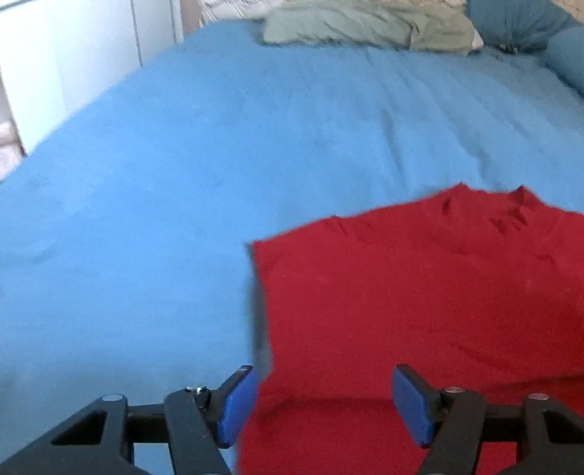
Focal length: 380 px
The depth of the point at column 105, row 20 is 75.6 cm.
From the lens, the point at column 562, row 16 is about 78.7 cm away.
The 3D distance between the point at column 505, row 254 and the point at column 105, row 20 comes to 100.2 cm.
